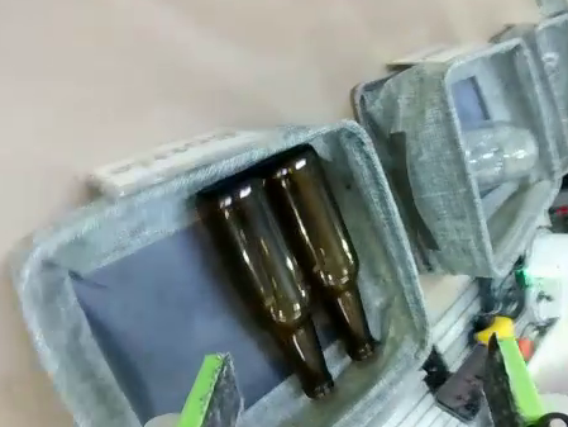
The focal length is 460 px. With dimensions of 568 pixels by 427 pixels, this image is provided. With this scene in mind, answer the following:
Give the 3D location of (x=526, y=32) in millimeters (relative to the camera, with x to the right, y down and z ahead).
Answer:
(373, -282, 603)

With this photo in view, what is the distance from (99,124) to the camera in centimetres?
31.7

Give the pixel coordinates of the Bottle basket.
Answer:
(49, 305)

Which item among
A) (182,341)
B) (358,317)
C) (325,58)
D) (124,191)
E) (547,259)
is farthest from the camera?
(547,259)

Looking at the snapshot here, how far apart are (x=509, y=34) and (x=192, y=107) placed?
556 mm

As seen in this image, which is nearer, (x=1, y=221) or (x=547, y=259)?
(x=1, y=221)

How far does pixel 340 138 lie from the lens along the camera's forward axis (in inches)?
14.70

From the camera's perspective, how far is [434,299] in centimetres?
51.9

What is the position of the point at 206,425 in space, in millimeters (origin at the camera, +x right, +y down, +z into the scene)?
(-19, 52, 105)

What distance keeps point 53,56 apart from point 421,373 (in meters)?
0.67

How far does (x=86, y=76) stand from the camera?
313mm

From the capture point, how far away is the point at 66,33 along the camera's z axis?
305 millimetres

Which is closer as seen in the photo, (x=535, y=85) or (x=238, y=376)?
(x=238, y=376)

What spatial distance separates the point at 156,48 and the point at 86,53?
58 millimetres

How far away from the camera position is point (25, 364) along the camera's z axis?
26.9 centimetres

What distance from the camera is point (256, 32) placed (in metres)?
0.41

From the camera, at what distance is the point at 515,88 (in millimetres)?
578

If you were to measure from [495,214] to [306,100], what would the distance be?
12.24 inches
